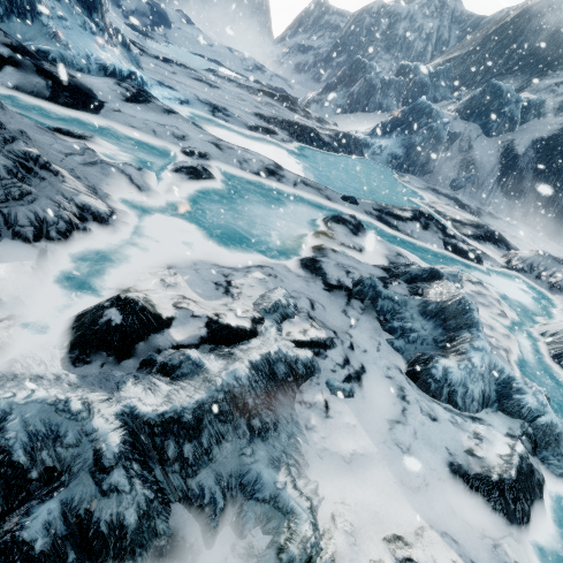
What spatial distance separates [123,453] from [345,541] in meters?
2.19

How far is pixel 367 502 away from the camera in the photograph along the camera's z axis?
12.5ft

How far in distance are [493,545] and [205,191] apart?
31.6 ft

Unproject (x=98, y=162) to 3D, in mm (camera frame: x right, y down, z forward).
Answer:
(-4038, -2589, 8554)

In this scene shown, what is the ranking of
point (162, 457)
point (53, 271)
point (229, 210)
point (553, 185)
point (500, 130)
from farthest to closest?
point (500, 130)
point (553, 185)
point (229, 210)
point (53, 271)
point (162, 457)

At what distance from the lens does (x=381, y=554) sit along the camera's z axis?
328 cm

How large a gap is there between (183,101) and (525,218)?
3081cm

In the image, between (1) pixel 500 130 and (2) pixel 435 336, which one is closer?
(2) pixel 435 336

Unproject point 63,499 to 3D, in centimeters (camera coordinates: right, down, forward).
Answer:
(-159, 160, 265)

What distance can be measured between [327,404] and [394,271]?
5.09m

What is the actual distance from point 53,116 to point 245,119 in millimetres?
12351

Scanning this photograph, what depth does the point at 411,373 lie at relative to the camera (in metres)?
6.04

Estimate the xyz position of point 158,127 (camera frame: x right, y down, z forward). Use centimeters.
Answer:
(-405, -505, 1281)

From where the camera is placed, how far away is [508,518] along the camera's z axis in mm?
4232

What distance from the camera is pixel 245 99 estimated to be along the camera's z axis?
1158 inches

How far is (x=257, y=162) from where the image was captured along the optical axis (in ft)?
45.3

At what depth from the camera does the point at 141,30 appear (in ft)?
150

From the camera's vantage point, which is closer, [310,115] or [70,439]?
[70,439]

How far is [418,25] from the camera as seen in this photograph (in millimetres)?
81832

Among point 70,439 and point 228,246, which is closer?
point 70,439

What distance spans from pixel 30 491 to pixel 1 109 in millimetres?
8499

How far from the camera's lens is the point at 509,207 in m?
33.3

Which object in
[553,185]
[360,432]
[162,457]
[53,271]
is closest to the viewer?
[162,457]
